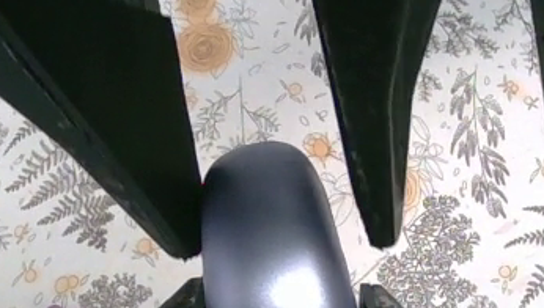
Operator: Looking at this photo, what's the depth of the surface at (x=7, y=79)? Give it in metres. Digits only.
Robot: 0.110
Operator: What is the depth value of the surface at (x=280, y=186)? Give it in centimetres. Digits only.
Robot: 13.2
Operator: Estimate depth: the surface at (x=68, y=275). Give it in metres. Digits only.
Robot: 0.449
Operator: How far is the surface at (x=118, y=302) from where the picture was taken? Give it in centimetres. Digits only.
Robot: 43.6
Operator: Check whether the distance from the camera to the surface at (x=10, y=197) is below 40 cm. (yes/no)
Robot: no
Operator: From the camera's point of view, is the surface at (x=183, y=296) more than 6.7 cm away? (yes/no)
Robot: yes
